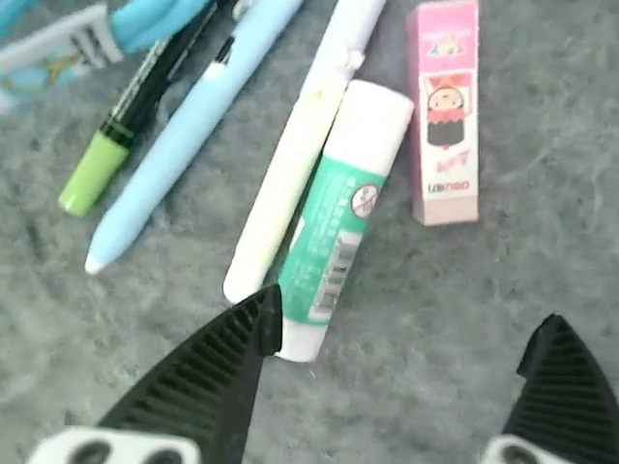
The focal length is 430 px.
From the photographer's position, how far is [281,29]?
0.130m

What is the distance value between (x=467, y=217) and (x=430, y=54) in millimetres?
48

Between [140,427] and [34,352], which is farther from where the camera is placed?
[34,352]

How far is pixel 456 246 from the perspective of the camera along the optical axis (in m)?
0.144

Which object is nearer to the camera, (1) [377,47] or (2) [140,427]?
(2) [140,427]

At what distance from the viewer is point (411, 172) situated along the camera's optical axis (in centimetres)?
14.0

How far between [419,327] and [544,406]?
0.066 meters

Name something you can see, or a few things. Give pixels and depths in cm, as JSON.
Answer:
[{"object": "lime-green cap", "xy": [94, 174], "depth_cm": 13.7}, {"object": "smooth pale-blue pen", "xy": [185, 115], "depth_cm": 13.1}, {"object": "round green-and-white glue stick", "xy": [338, 223], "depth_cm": 13.2}, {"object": "long cream-white pen", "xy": [301, 146], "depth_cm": 13.4}, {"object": "printed sleeve", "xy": [444, 111], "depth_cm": 12.5}]

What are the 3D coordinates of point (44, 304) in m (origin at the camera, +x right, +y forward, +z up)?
(-0.093, 0.149, -0.024)

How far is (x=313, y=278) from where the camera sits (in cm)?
13.6

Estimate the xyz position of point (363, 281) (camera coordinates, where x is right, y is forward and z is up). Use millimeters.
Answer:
(15, 146, -17)

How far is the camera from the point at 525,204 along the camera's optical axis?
14.1 centimetres

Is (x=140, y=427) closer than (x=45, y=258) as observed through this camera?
Yes

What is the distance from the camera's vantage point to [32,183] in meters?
0.142

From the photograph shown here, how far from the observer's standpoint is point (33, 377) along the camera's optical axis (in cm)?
15.3

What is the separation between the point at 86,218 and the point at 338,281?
86 mm

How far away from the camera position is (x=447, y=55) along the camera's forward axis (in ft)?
0.400

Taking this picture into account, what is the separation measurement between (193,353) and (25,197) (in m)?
0.089
